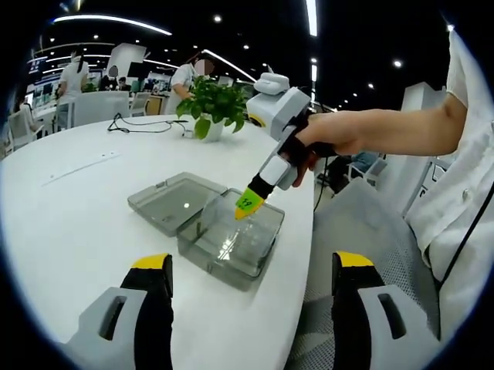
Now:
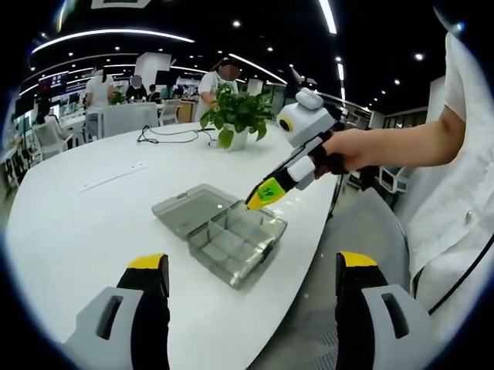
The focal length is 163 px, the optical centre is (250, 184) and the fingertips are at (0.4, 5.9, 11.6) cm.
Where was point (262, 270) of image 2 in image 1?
[265, 266]
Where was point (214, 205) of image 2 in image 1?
[199, 195]
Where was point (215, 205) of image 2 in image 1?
[200, 195]
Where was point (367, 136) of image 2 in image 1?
[360, 118]
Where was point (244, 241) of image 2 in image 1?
[238, 234]
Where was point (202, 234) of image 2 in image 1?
[192, 228]
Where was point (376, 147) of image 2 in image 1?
[370, 133]
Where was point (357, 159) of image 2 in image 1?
[349, 146]
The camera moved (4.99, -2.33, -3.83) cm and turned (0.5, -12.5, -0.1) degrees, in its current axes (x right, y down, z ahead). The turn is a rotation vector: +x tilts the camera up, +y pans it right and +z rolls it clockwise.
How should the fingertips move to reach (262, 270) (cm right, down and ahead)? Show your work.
In image 1: (265, 266)
Lens distortion: small
Without the rotation = (265, 266) rotated by (-0.5, 12.5, 0.1) degrees = (302, 272)
Shift in x = 302 - 262 = 40 px
Pixels from centre = 302 - 250 = 52 px
Depth = (focal length * move right - pixels from centre * move ahead) / shift = (163 * 4.99 - 52 * (-3.83)) / 40 = (813.37 - (-199.16)) / 40 = 1012.53 / 40 = 25.3 cm
Right of the camera ~ 2.2 cm
Down from the camera ~ 15.0 cm
From the fingertips = (right, down, depth) - fingertips = (2.2, 15.0, 25.3) - (0.4, 5.9, 11.6) = (1.8, 9.1, 13.7) cm
Is that point where the fingertips would close? no
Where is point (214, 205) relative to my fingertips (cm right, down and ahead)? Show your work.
In image 1: (199, 195)
Lens distortion: small
Without the rotation = (199, 195) rotated by (-0.5, 12.5, 0.1) degrees = (236, 196)
Shift in x = 236 - 214 = 22 px
Pixels from centre = 236 - 250 = -14 px
Depth = (focal length * move right - pixels from centre * move ahead) / shift = (163 * 4.99 - (-14) * (-3.83)) / 22 = (813.37 - 53.62) / 22 = 759.75 / 22 = 34.5 cm
Right of the camera ~ -7.8 cm
Down from the camera ~ 4.5 cm
From the fingertips = (right, down, depth) - fingertips = (-7.8, 4.5, 34.5) - (0.4, 5.9, 11.6) = (-8.2, -1.4, 22.9) cm
Is that point where the fingertips would close? no
